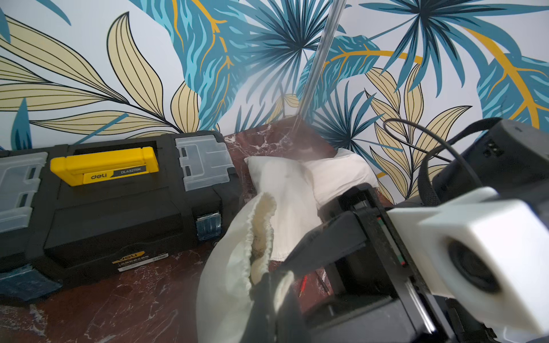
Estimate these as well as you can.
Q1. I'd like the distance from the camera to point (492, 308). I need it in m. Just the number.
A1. 0.073

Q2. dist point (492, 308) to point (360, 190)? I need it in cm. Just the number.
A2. 8.3

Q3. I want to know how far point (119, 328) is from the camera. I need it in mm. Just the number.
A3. 344

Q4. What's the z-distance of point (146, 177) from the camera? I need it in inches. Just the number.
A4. 13.3

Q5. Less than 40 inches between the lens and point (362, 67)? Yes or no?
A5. Yes.

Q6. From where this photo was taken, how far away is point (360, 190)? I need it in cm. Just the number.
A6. 14.5

